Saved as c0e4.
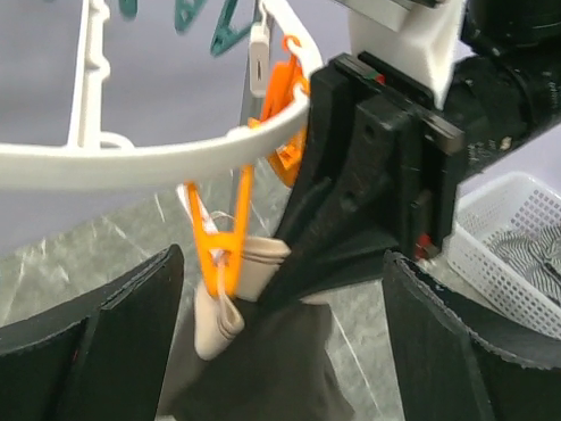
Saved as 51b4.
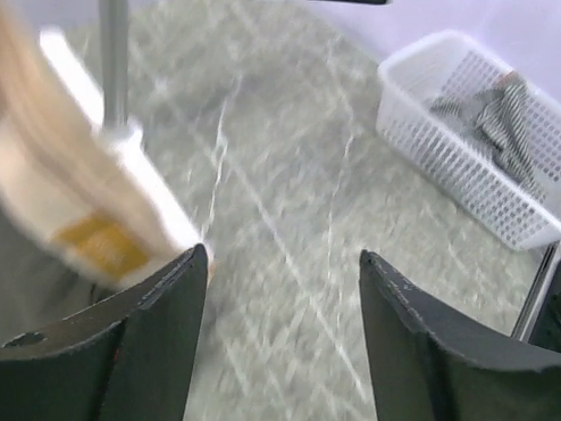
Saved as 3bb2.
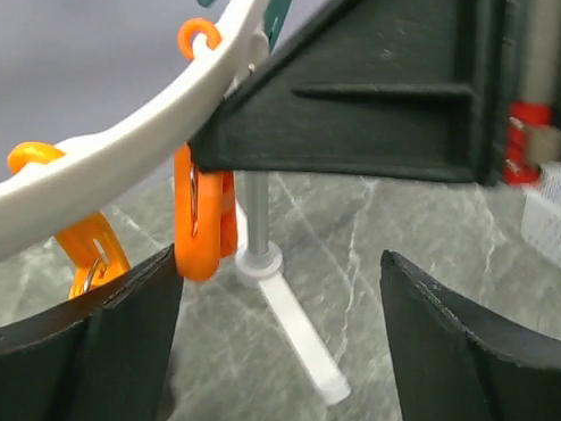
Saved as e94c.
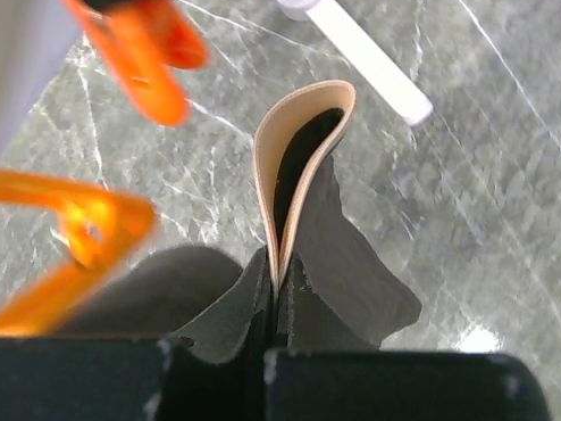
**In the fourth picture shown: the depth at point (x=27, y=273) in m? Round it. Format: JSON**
{"value_m": 0.54}

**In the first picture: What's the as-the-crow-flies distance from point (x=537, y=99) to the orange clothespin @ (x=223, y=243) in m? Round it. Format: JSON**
{"value_m": 0.17}

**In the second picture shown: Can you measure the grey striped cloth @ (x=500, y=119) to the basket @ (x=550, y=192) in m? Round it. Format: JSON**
{"value_m": 0.15}

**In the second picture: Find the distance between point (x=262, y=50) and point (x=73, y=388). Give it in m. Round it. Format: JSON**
{"value_m": 0.71}

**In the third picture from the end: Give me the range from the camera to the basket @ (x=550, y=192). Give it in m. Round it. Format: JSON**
{"value_m": 0.71}

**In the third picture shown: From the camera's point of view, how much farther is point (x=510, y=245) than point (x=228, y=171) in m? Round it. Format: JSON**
{"value_m": 0.46}

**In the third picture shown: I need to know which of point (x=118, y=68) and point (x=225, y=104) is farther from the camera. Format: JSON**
{"value": "point (x=118, y=68)"}

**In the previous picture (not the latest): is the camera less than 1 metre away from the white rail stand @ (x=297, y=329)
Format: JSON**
{"value": true}

